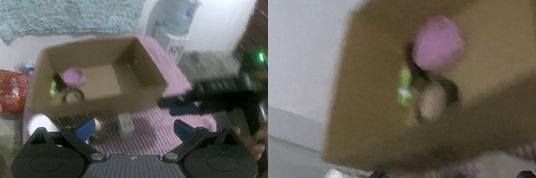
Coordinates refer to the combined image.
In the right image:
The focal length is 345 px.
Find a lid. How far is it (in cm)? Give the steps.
Location: (440, 42)
Endpoints: (421, 68), (455, 24)
Size in pixels = sqrt((455 - 421)^2 + (68 - 24)^2) = 56 px
Actual size: about 7.1 cm
Distance = focal length * actual size / size in pixels = 345 * 7.1 / 56 = 43.7 cm
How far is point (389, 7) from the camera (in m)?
0.43
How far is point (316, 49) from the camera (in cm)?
103.2
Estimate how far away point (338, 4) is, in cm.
115.8
